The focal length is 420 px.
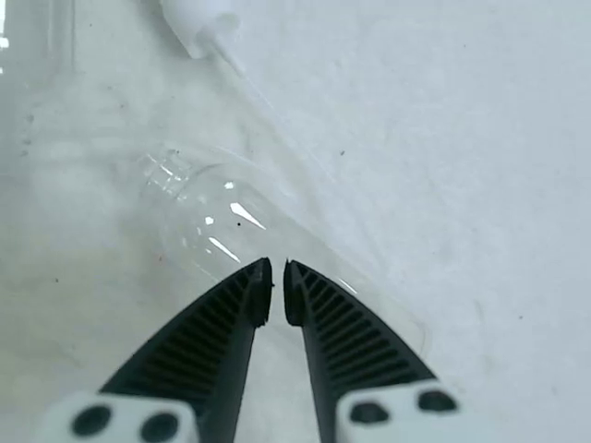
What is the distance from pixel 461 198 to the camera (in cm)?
20.3

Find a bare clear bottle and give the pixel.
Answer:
(232,222)

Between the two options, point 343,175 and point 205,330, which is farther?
point 343,175

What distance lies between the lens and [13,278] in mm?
160

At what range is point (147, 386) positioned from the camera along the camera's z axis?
8.5 centimetres

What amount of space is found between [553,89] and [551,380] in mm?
148

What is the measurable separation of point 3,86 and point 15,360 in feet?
0.344

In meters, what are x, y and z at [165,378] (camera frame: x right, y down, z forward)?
(-0.029, 0.033, 0.086)

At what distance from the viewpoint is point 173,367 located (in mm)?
89

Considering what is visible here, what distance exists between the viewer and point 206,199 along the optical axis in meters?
0.172

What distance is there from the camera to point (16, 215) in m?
0.160

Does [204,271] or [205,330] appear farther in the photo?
[204,271]

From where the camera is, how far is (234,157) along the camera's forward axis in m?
0.175

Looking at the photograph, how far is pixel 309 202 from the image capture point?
0.601ft

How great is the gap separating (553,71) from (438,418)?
199 mm

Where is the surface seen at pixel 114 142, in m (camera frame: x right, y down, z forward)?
(-0.075, -0.031, 0.166)

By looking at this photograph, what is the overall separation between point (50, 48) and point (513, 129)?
0.671ft
